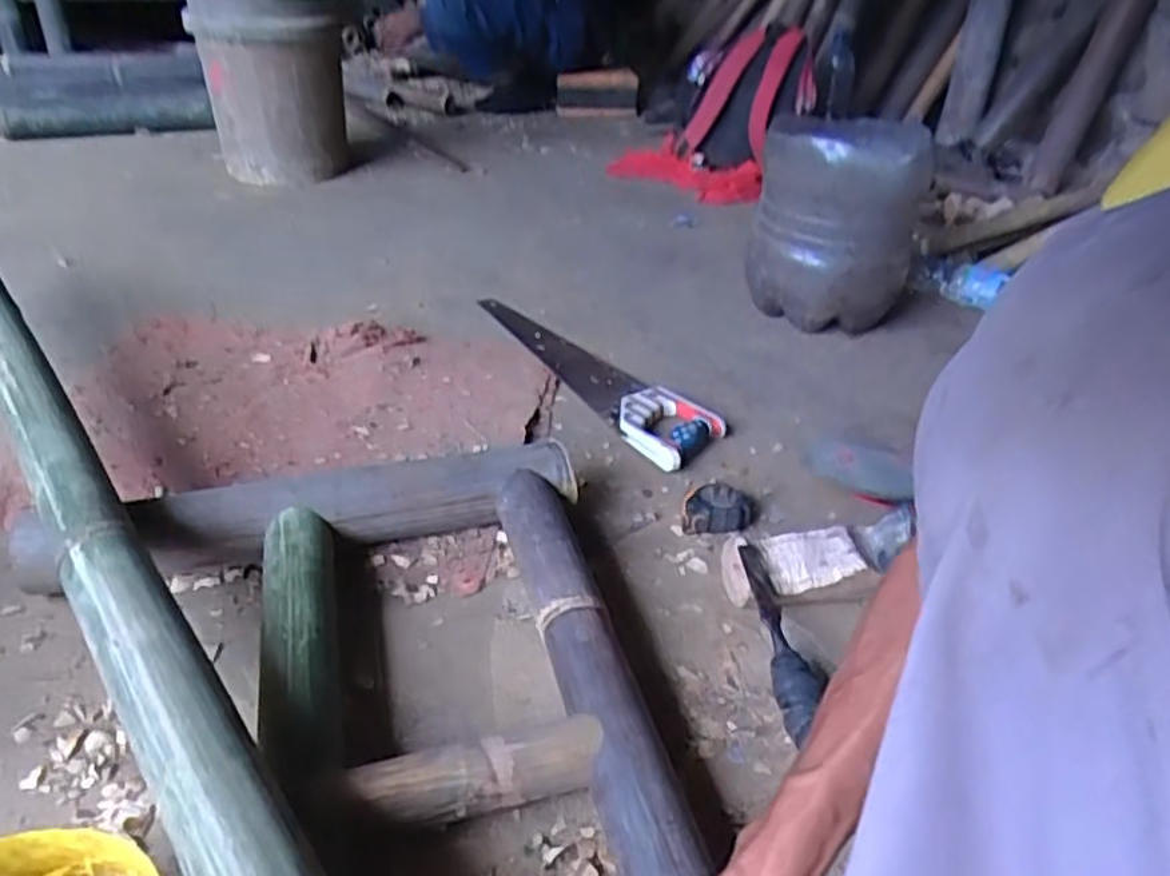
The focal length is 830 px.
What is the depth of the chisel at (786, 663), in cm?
70.2
